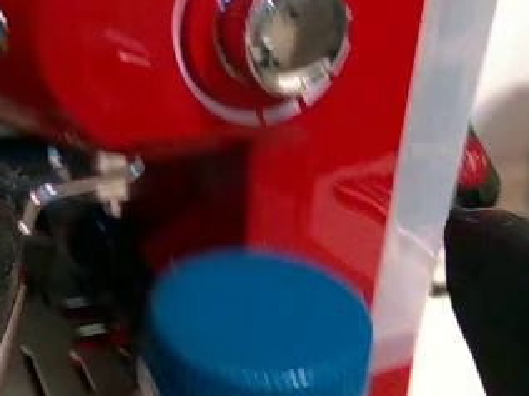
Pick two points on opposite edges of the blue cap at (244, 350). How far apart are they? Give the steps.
True span: about 2.9 cm
Opposite edges: (144, 337), (368, 367)
Span in the image = sqrt((368 - 144)^2 + (367 - 337)^2) = 226 px
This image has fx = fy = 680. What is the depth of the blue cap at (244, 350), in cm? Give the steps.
Distance = focal length * true span / span in the image = 680 * 2.9 / 226 = 8.7 cm
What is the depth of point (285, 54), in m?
0.228
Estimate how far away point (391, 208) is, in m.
0.289
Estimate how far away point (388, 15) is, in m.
0.253
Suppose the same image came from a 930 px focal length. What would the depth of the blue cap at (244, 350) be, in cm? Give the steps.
Distance = focal length * true span / span in the image = 930 * 2.9 / 226 = 11.9 cm
